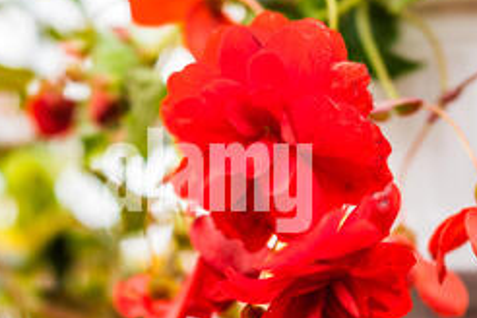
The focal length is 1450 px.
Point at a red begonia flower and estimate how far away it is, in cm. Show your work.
Location: (272, 113)
Edge pixels: (190, 64), (375, 190)
Size in pixels = √((375 − 190)² + (190 − 64)²) = 224 px
True size ≈ 7.8 cm
Depth = focal length × true size ÷ size in pixels = 1450 × 7.8 ÷ 224 = 50.5 cm
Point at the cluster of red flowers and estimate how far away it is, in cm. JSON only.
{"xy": [301, 192], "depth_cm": 50.8}
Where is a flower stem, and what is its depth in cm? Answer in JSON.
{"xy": [448, 101], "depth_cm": 61.5}
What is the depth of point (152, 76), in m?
0.721
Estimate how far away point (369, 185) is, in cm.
50.9
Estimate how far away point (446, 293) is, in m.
0.563
